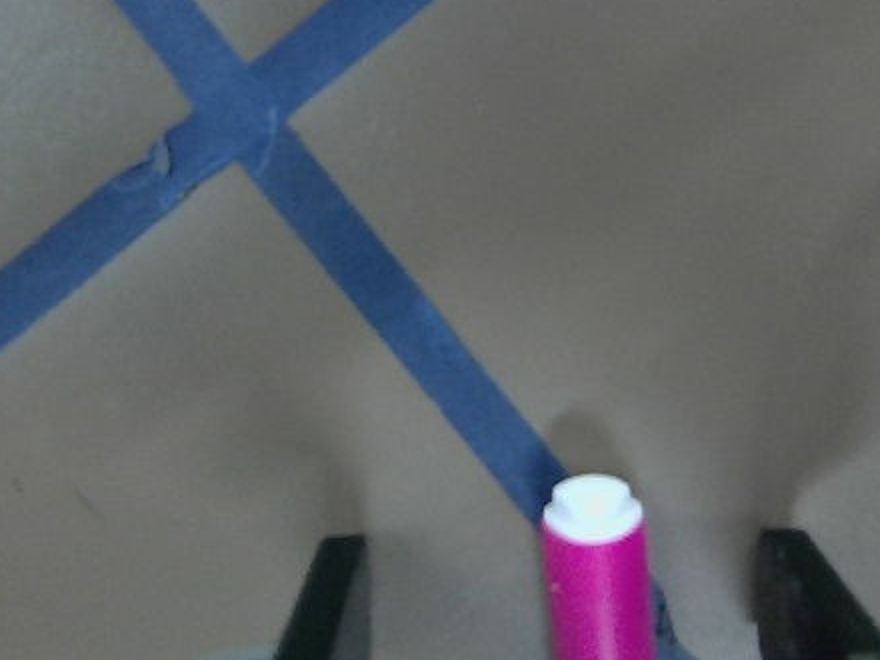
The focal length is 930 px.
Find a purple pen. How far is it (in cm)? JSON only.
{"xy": [593, 523], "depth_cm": 13.9}
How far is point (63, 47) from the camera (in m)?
0.143
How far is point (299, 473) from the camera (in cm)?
15.0
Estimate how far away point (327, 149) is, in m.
0.144
